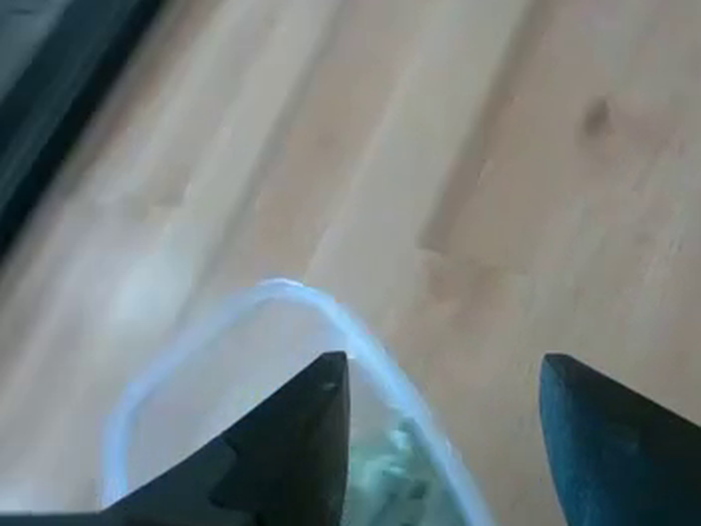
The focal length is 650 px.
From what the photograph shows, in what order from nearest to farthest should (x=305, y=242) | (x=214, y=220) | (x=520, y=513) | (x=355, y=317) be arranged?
1. (x=520, y=513)
2. (x=355, y=317)
3. (x=305, y=242)
4. (x=214, y=220)

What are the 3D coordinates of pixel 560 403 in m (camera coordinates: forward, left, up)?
(0.092, -0.031, -0.021)

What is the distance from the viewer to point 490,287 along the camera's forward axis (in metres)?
0.222

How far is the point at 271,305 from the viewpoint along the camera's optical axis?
261 mm

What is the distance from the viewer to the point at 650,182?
0.212 metres

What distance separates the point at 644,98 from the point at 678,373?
0.102 metres

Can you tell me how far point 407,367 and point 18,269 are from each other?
22.7 centimetres

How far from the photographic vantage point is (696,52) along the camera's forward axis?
0.225m

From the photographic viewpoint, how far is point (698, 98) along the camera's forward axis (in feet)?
0.714

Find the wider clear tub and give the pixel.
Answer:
(220, 391)

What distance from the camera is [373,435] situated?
0.713 ft

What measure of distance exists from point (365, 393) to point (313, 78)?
157mm

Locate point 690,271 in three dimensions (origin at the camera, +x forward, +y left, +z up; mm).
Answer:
(194, -106, -3)

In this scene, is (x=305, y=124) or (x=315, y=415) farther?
(x=305, y=124)

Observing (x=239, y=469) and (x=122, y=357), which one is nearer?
(x=239, y=469)

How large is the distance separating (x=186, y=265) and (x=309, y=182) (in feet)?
0.220

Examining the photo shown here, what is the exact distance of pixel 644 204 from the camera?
0.690ft

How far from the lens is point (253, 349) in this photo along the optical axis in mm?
255
